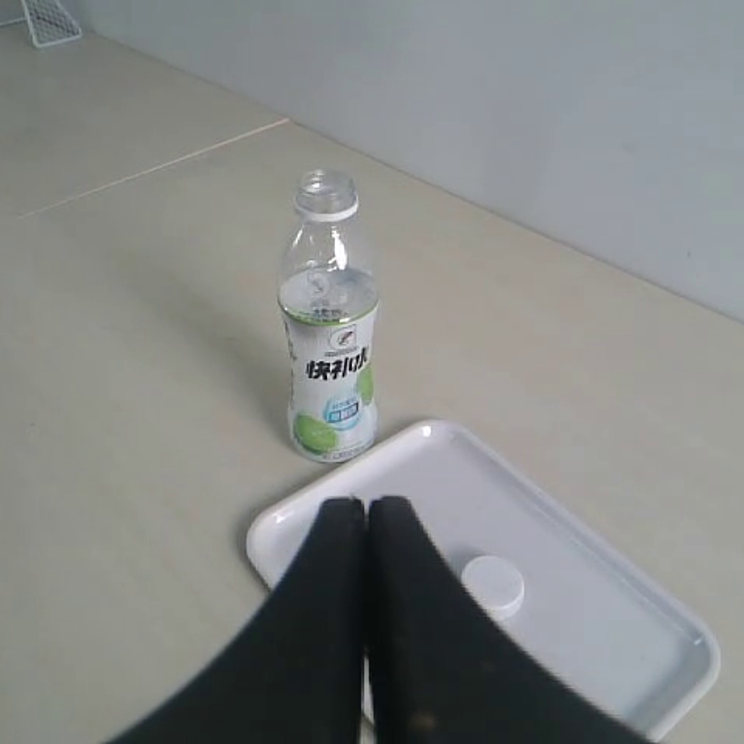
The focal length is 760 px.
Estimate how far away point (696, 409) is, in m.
0.604
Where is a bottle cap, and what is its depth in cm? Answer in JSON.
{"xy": [495, 585], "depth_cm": 48.3}
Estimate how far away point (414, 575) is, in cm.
9.1
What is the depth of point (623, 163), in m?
0.697
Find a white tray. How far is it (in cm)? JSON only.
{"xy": [626, 636], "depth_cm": 46.1}
